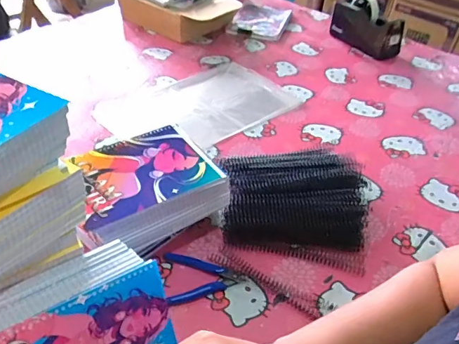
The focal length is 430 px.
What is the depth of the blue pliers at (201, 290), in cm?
61.4
